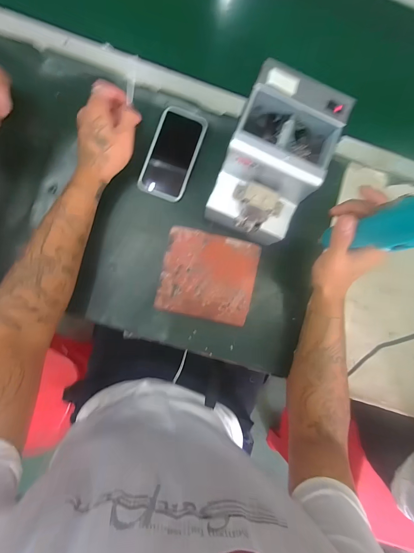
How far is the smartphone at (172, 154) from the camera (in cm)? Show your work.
Edges: (188, 111), (157, 196)
Real size parallel to the image plane ≈ 15.4 cm
Apparent size = √((188 − 157)² + (196 − 111)²) = 90 px
Focal length ≈ 270 px
Depth = focal length × real size ÷ apparent size = 270 × 15.4 ÷ 90 = 46.2 cm
